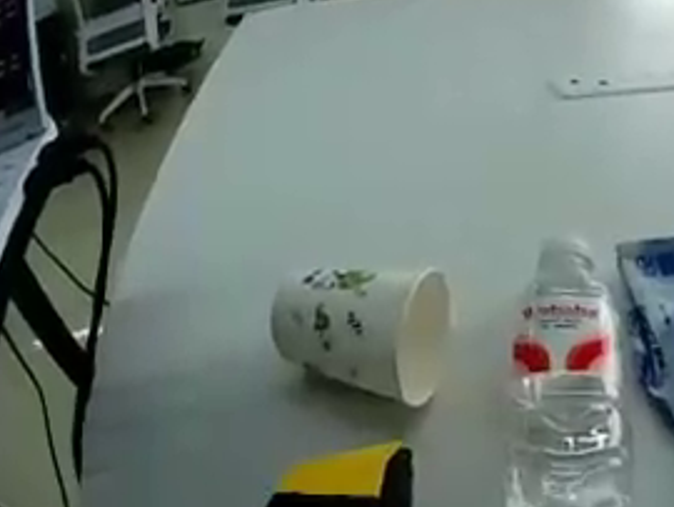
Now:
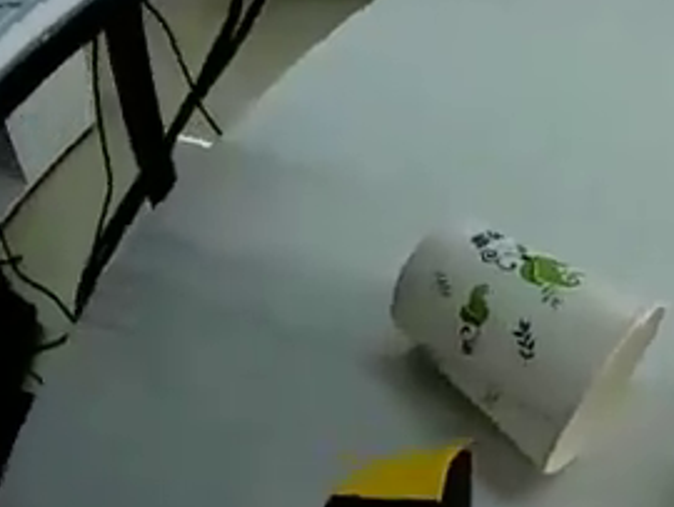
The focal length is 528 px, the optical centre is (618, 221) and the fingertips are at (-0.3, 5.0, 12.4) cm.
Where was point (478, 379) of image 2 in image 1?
[342, 364]
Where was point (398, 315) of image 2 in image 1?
[283, 352]
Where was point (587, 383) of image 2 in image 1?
[396, 330]
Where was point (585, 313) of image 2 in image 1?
[382, 291]
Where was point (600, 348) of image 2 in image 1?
[397, 307]
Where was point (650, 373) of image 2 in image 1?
[463, 321]
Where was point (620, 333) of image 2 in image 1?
[406, 294]
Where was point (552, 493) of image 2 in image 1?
[426, 423]
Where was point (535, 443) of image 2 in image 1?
[390, 386]
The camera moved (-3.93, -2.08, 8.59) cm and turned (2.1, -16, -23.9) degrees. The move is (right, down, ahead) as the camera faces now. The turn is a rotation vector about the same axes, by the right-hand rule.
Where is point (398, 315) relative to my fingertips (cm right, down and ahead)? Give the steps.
In image 1: (283, 352)
Lens distortion: too large to triangulate
Depth ≈ 17.8 cm
Right of the camera ≈ -8.0 cm
Down from the camera ≈ 3.4 cm
Offset = (right, down, depth) - fingertips = (-8.0, 3.4, 17.8) - (-0.3, 5.0, 12.4) = (-7.7, -1.6, 5.4) cm
Is that point where the fingertips would close? no
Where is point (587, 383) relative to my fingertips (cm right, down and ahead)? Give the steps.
In image 1: (396, 330)
Lens distortion: noticeable, but triangulation still works here
Corrected for the turn = (396, 330) rotated by (-2.1, 16, 23.9) degrees = (524, 277)
Disparity in y = 277 - 383 = -106 px
Pixels from centre = 277 - 221 = 56 px
Depth = (focal length × move down - pixels from centre × move ahead) / disparity = (528 × (-2.08) - 56 × 8.59) / (-106) = (-1098.24 - 481.04) / (-106) = -1579.28 / (-106) = 14.9 cm
Right of the camera = (x - centre x) × depth / focal length = (587 - 618) × 14.9 / 528 = -0.9 cm
Down from the camera = (y - centre y) × depth / focal length = (383 - 221) × 14.9 / 528 = 4.6 cm
Offset = (right, down, depth) - fingertips = (-0.9, 4.6, 14.9) - (-0.3, 5.0, 12.4) = (-0.6, -0.4, 2.5) cm
Is that point where the fingertips would close? no
